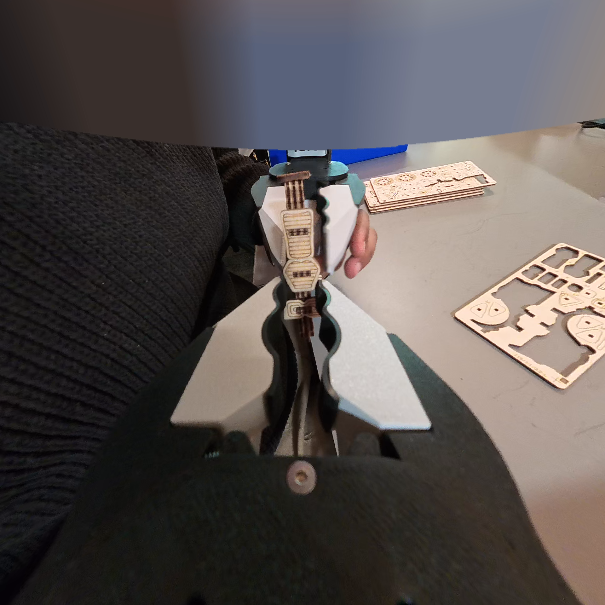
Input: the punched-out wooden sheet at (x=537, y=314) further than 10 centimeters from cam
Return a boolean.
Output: True
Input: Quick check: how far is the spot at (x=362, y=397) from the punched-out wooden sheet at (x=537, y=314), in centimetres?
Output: 25.7
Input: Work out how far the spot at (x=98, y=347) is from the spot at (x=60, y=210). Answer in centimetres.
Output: 6.5
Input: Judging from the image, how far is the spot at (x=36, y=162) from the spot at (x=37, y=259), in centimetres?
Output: 4.7
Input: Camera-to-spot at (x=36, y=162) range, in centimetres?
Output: 11.2
